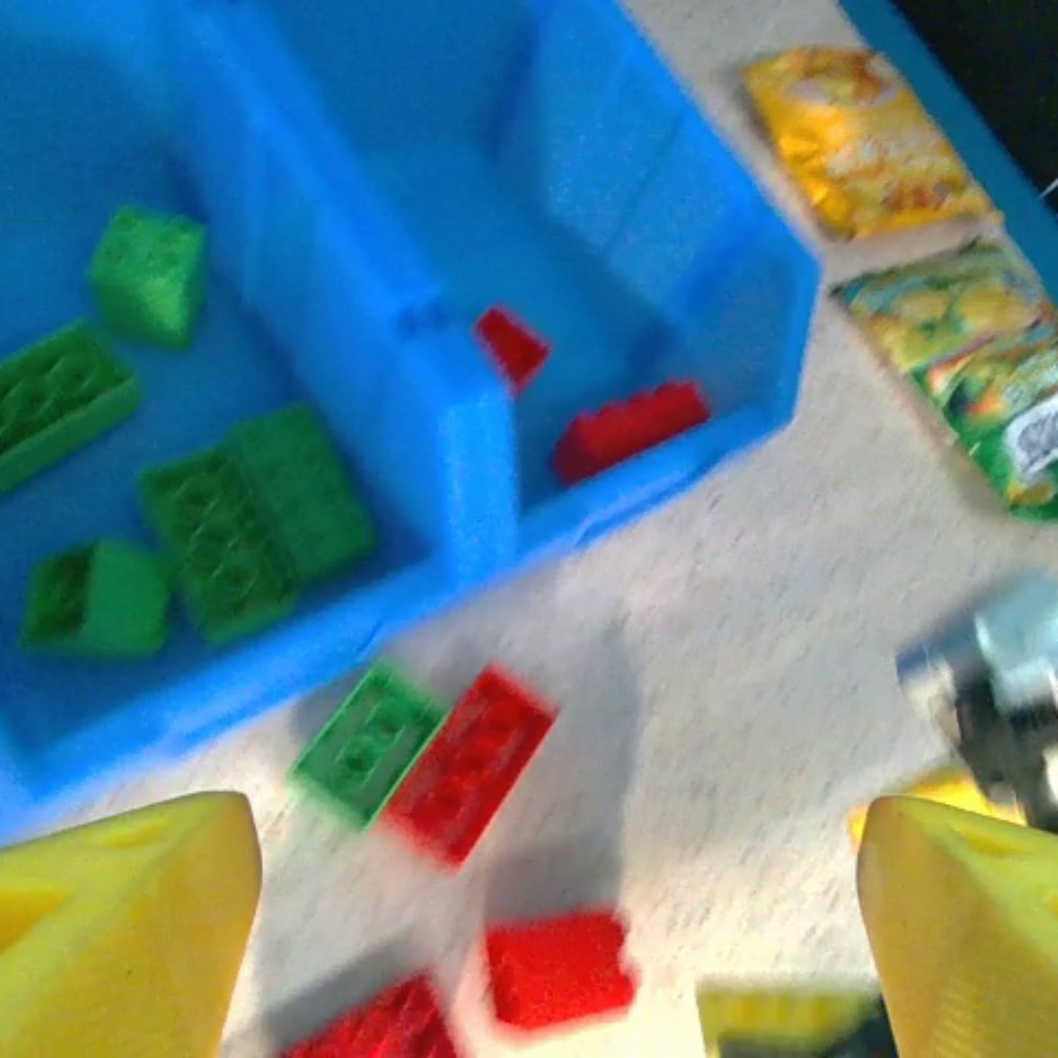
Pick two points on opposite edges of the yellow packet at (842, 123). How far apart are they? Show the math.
Physical size: about 13.1 cm
Edge pixels: (791, 51), (915, 226)
Apparent size = sqrt((915 - 791)^2 + (226 - 51)^2) = 214 px
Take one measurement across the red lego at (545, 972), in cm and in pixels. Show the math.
Physical size: about 4.3 cm
Edge pixels: (489, 983), (621, 959)
Apparent size = sqrt((621 - 489)^2 + (983 - 959)^2) = 134 px
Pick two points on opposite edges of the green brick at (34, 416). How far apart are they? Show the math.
Physical size: about 3.7 cm
Edge pixels: (2, 362), (59, 456)
Apparent size = sqrt((59 - 2)^2 + (456 - 362)^2) = 110 px
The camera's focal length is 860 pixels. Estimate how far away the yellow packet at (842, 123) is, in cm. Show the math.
Distance from the camera = focal length * physical size / apparent size = 860 * 13.1 / 214 = 52.6 cm
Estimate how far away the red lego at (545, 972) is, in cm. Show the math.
Distance from the camera = focal length * physical size / apparent size = 860 * 4.3 / 134 = 27.6 cm
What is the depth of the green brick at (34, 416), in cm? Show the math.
Distance from the camera = focal length * physical size / apparent size = 860 * 3.7 / 110 = 28.9 cm
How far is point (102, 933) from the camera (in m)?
0.064
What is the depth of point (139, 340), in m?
0.328
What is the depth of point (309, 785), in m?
0.272
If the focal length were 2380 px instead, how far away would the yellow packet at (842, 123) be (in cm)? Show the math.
Distance from the camera = focal length * physical size / apparent size = 2380 * 13.1 / 214 = 145.7 cm
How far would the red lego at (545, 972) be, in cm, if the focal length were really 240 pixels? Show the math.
Distance from the camera = focal length * physical size / apparent size = 240 * 4.3 / 134 = 7.7 cm
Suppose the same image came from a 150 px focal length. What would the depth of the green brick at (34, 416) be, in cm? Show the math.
Distance from the camera = focal length * physical size / apparent size = 150 * 3.7 / 110 = 5.0 cm
